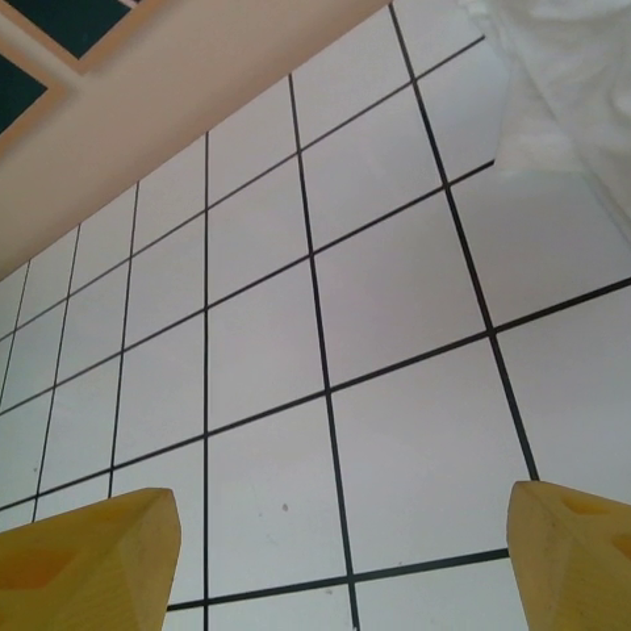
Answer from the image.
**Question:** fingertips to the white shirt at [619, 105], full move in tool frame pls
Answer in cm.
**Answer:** Using the gripper's own axes, the move from the fingertips to the white shirt at [619, 105] is 13 centimetres to the right, 6 centimetres up and 19 centimetres forward.

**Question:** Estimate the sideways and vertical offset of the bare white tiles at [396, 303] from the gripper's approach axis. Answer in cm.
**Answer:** It's 4 centimetres to the right and 5 centimetres down in the gripper's frame.

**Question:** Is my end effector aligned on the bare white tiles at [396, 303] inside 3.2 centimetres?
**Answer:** no

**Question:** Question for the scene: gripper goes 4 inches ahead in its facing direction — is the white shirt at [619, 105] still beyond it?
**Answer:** yes

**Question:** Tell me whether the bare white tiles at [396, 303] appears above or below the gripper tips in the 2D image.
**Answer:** In the 2D image, the bare white tiles at [396, 303] is above the gripper tips.

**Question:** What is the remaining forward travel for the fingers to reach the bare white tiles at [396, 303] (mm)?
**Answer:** 206 millimetres forward.

